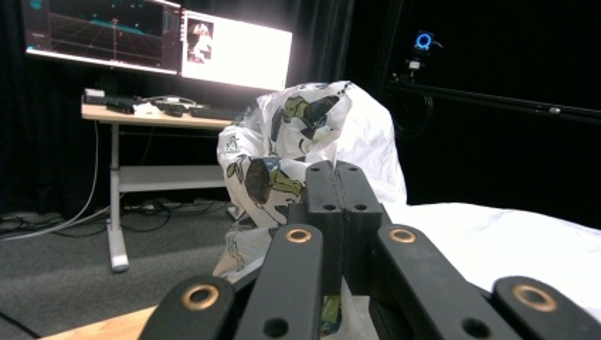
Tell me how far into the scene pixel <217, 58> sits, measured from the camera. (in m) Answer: 1.64 meters
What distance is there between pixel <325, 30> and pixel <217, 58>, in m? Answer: 0.96 meters
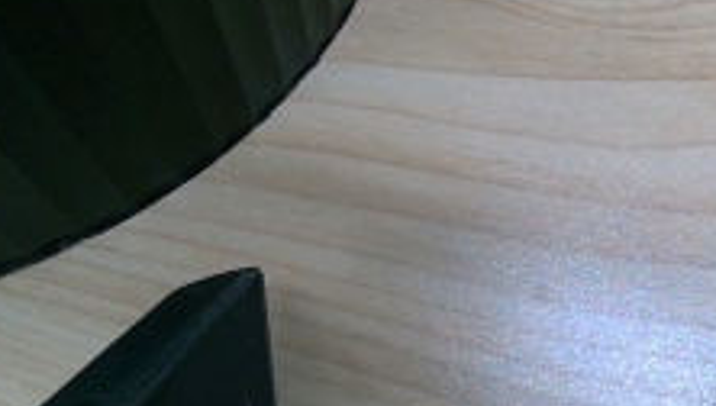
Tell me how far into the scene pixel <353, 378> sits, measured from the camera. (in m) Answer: 0.10 meters
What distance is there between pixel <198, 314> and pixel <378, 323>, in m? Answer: 0.04 meters
